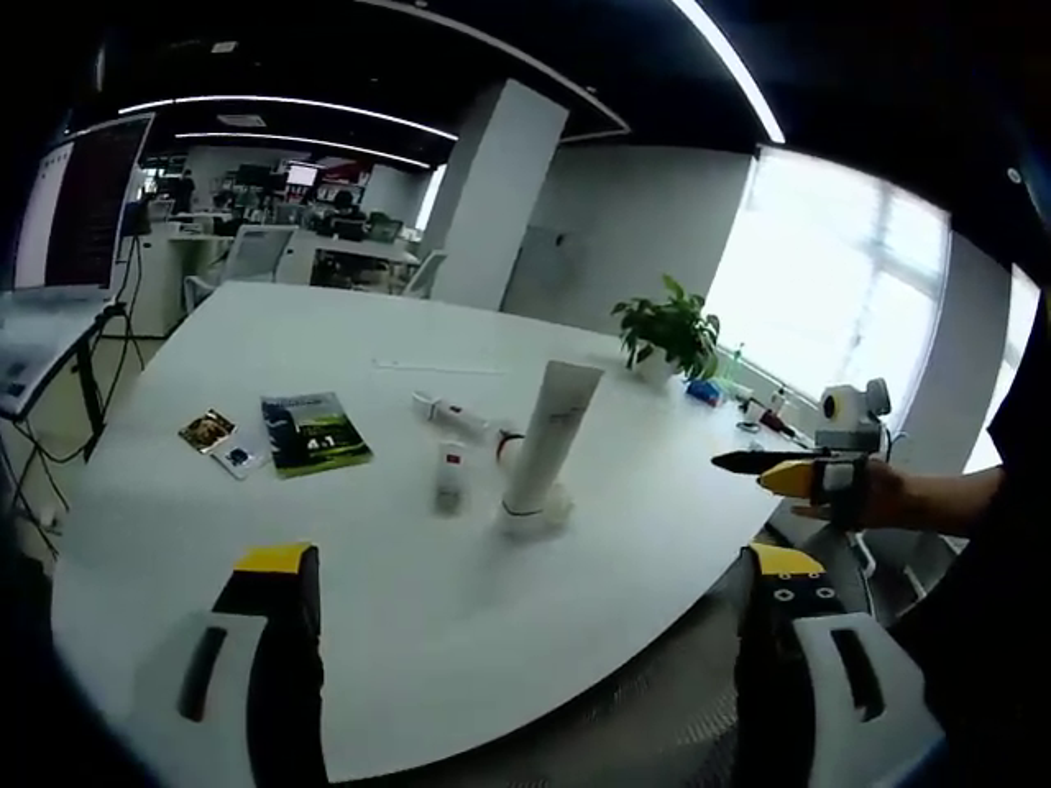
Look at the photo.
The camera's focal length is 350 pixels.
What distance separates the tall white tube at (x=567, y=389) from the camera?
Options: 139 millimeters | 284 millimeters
284 millimeters
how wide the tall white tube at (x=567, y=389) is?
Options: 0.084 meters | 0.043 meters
0.043 meters
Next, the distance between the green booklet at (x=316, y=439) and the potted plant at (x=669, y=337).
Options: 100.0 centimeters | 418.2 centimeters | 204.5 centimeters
100.0 centimeters
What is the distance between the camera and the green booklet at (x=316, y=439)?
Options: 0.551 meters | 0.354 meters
0.354 meters
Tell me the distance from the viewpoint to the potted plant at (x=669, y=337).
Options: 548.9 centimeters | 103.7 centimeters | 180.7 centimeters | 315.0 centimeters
103.7 centimeters
